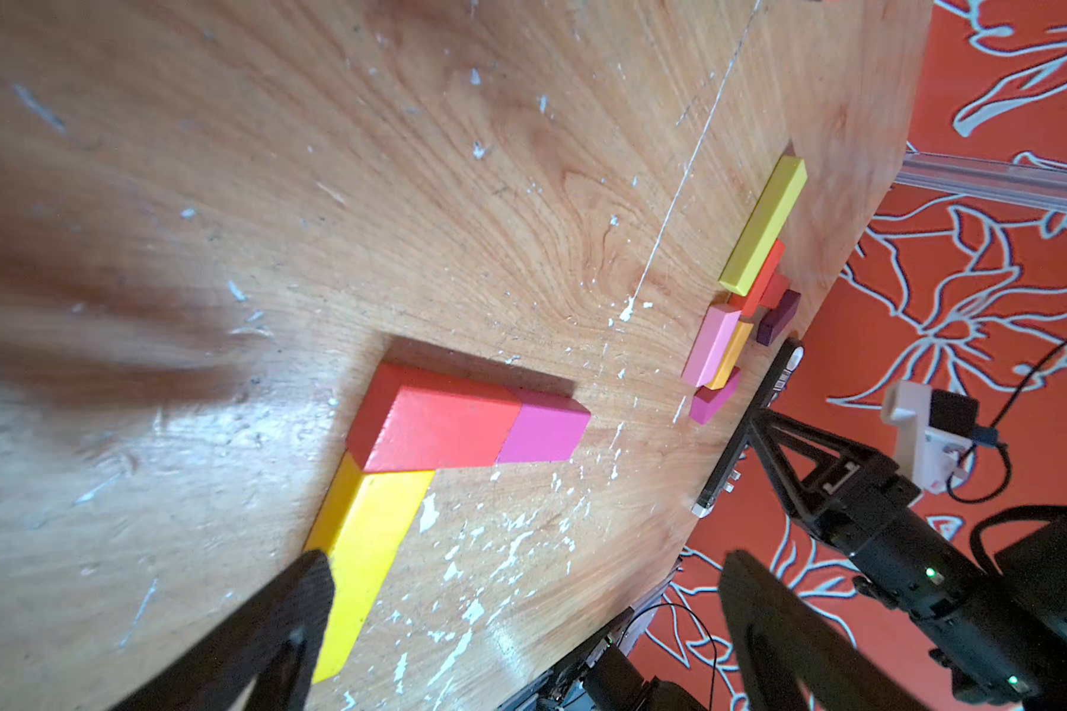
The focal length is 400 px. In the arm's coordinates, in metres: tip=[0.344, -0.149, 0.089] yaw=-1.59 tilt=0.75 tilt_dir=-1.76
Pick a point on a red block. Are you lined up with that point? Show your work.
Red block: at (431, 420)
Going straight down, the gripper lands at: (407, 436)
Gap right in the image ≈ 0.009 m
Gap up in the image ≈ 0.001 m
Image right, in the arm's axes = (cos(yaw), sin(yaw)) = (cos(-1.59), sin(-1.59)) = (-0.019, -1.000)
Image up, in the arm's axes = (-sin(yaw), cos(yaw)) = (1.000, -0.019)
Move = gap right * image right + gap up * image up = 0.009 * (-0.019, -1.000) + 0.001 * (1.000, -0.019) = (0.001, -0.009) m
Target = tip + move = (0.344, -0.149) + (0.001, -0.009) = (0.345, -0.158) m
Length of the move = sqrt(0.001^2 + (-0.009)^2) = 0.009 m
Lined up (within 0.02 m)? 0.009 < 0.02, so yes
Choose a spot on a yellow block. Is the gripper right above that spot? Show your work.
Yellow block: at (787, 179)
Going straight down, the gripper lands at: (407, 436)
Gap right in the image ≈ 0.288 m
Gap up in the image ≈ 0.033 m
Image right, in the arm's axes = (cos(yaw), sin(yaw)) = (cos(-1.59), sin(-1.59)) = (-0.019, -1.000)
Image up, in the arm's axes = (-sin(yaw), cos(yaw)) = (1.000, -0.019)
Move = gap right * image right + gap up * image up = 0.288 * (-0.019, -1.000) + 0.033 * (1.000, -0.019) = (0.028, -0.289) m
Target = tip + move = (0.344, -0.149) + (0.028, -0.289) = (0.372, -0.438) m
Length of the move = sqrt(0.028^2 + (-0.289)^2) = 0.290 m
Lined up (within 0.02 m)? 0.290 >= 0.02, so no
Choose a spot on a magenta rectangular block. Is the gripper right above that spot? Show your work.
Magenta rectangular block: at (720, 322)
Going straight down, the gripper lands at: (407, 436)
Gap right in the image ≈ 0.244 m
Gap up in the image ≈ -0.055 m (measured parallel to the ground, though from here the point appears above the landing spot)
Image right, in the arm's axes = (cos(yaw), sin(yaw)) = (cos(-1.59), sin(-1.59)) = (-0.019, -1.000)
Image up, in the arm's axes = (-sin(yaw), cos(yaw)) = (1.000, -0.019)
Move = gap right * image right + gap up * image up = 0.244 * (-0.019, -1.000) + (-0.055) * (1.000, -0.019) = (-0.060, -0.243) m
Target = tip + move = (0.344, -0.149) + (-0.060, -0.243) = (0.284, -0.392) m
Length of the move = sqrt((-0.060)^2 + (-0.243)^2) = 0.250 m
Lined up (within 0.02 m)? 0.250 >= 0.02, so no
